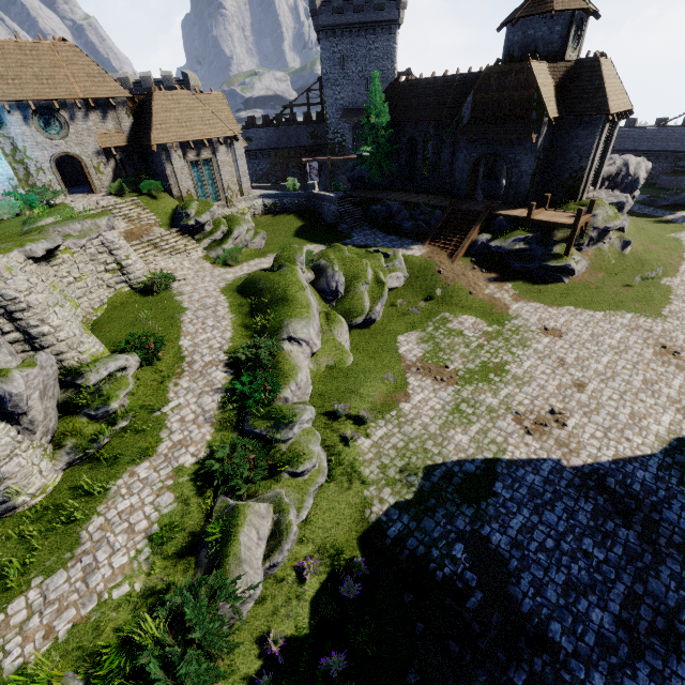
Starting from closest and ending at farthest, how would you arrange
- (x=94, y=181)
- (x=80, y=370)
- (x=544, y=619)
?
(x=544, y=619), (x=80, y=370), (x=94, y=181)

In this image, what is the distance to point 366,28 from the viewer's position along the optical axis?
42.7 metres

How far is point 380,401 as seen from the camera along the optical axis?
618 inches

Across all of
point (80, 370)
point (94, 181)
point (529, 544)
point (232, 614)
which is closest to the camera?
point (232, 614)

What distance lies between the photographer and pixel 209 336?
16047 mm

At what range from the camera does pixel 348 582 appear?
9.91m

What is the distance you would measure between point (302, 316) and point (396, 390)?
5.71 meters

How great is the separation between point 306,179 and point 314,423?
165 feet

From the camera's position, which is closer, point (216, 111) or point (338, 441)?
point (338, 441)

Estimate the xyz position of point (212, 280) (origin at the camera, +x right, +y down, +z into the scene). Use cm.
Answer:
(-818, -387, 2155)

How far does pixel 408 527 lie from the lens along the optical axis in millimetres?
11102

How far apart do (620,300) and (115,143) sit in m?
37.4

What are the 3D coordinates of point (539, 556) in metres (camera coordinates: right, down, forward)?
(5.90, 6.38, 10.23)

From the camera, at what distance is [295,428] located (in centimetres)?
1180

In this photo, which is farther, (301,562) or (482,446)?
(482,446)

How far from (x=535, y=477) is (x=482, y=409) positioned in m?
3.49

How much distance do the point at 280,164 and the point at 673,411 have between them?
51364 mm

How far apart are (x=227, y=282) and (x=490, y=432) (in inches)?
665

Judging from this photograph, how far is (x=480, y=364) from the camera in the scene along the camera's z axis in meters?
17.6

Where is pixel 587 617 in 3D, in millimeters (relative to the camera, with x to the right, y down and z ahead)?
(6516, 7314, 9125)

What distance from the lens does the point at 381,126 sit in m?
32.8

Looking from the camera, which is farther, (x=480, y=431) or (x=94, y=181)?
(x=94, y=181)

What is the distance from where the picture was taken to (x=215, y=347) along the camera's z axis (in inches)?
611
